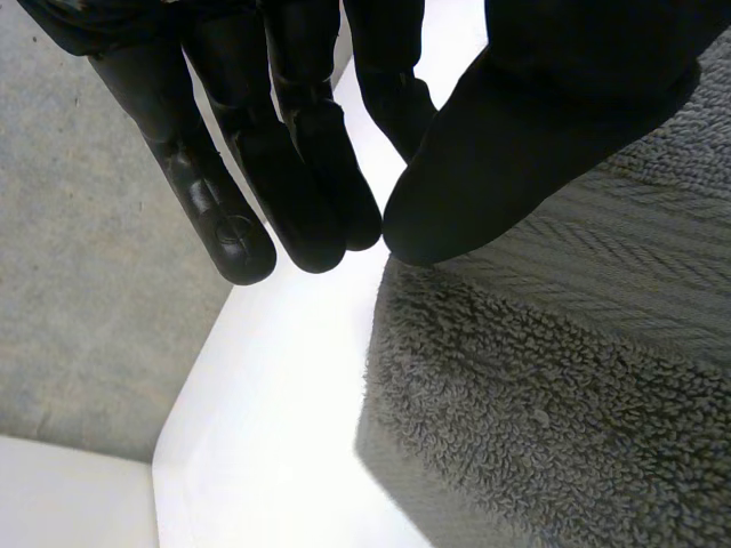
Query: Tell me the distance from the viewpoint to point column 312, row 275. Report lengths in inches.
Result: 17.2
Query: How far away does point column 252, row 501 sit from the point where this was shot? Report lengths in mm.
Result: 352
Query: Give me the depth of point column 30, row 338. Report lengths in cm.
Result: 53.5
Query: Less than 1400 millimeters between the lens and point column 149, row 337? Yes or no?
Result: yes
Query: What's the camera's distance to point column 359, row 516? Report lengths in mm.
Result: 253
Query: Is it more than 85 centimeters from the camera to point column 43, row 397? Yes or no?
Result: no
